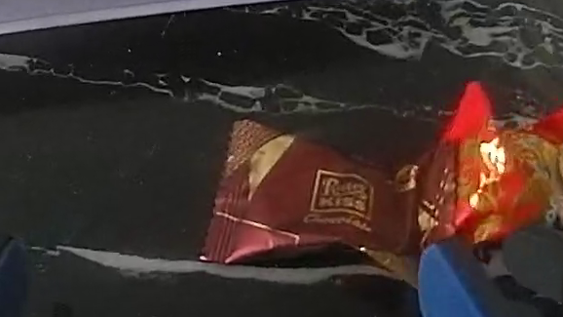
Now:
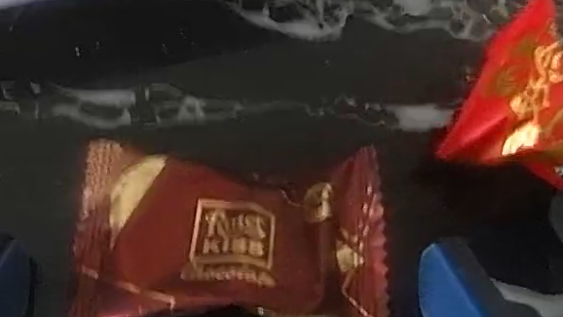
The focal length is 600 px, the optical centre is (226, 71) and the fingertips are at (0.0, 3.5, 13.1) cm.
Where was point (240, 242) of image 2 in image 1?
[348, 200]
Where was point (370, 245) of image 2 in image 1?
[444, 210]
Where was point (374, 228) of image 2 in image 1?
[447, 198]
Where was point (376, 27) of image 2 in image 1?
[448, 53]
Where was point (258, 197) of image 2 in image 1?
[362, 171]
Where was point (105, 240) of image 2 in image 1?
[244, 193]
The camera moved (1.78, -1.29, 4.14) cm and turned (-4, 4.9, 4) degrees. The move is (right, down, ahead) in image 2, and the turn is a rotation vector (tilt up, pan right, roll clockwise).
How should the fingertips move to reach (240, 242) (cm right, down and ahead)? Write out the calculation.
Match in image 1: (348, 200)
Lens distortion: small
Corrected for the turn = (348, 200) rotated by (4, -4.9, -4) degrees = (301, 148)
Shift in y = 148 - 242 = -94 px
Pixels from centre = 148 - 71 = 77 px
Depth = (focal length × move down - pixels from centre × move ahead) / shift = (600 × (-1.29) - 77 × 4.14) / (-94) = (-774 - 318.78) / (-94) = -1092.78 / (-94) = 11.6 cm
Right of the camera = (x - centre x) × depth / focal length = (240 - 226) × 11.6 / 600 = 0.3 cm
Down from the camera = (y - centre y) × depth / focal length = (242 - 71) × 11.6 / 600 = 3.3 cm
From the fingertips = (right, down, depth) - fingertips = (0.3, 3.3, 11.6) - (0.0, 3.5, 13.1) = (0.3, -0.2, -1.5) cm
Is that point where the fingertips would close? yes
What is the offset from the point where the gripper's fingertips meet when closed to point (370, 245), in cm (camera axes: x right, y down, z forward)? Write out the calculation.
Match in image 1: (444, 210)
Lens distortion: noticeable, but triangulation still works here
Corrected for the turn = (444, 210) rotated by (4, -4.9, -4) degrees = (393, 150)
Shift in y = 150 - 245 = -95 px
Pixels from centre = 150 - 71 = 79 px
Depth = (focal length × move down - pixels from centre × move ahead) / shift = (600 × (-1.29) - 79 × 4.14) / (-95) = (-774 - 327.06) / (-95) = -1101.06 / (-95) = 11.6 cm
Right of the camera ≈ 2.9 cm
Down from the camera ≈ 3.5 cm
From the fingertips = (right, down, depth) - fingertips = (2.9, 3.5, 11.6) - (0.0, 3.5, 13.1) = (2.9, 0.0, -1.5) cm
Is that point where the fingertips would close? maybe
